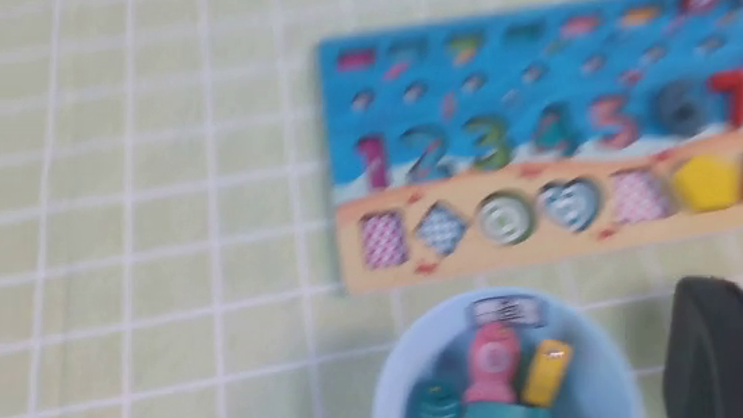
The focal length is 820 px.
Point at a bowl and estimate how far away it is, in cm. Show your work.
Pixel: (391, 399)
Edge pixels: (377, 384), (635, 384)
Span in pixels = 635 - 377 = 258 px
Actual span ~ 11.7 cm
Depth = focal length * actual span / span in pixels = 820 * 11.7 / 258 = 37.2 cm
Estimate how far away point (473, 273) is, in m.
0.452
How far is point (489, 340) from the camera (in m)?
0.407
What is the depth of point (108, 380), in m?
0.427
